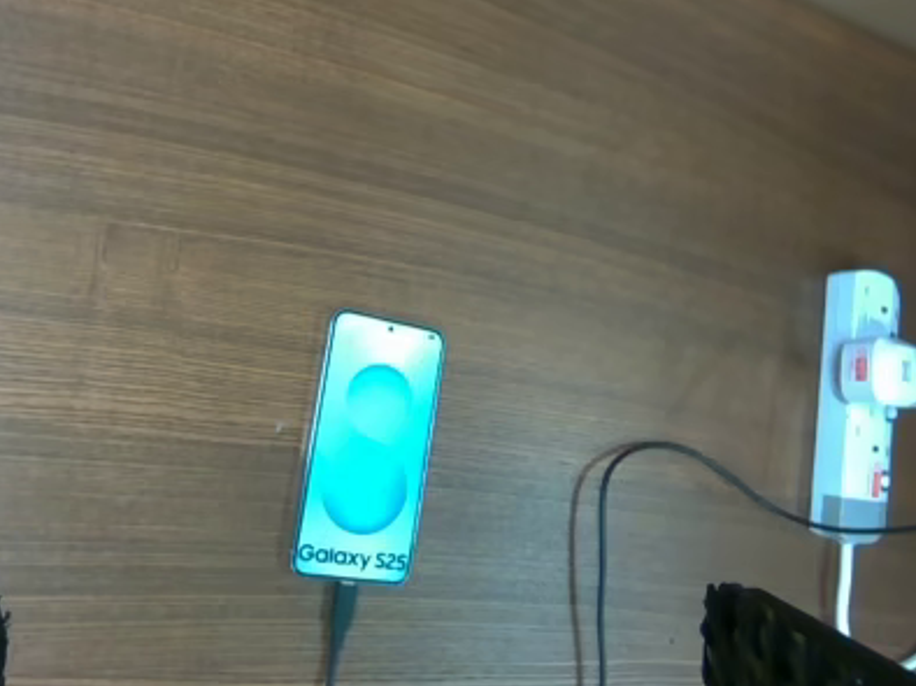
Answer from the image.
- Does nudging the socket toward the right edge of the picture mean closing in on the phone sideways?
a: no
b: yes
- a
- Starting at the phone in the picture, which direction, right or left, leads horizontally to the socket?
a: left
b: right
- b
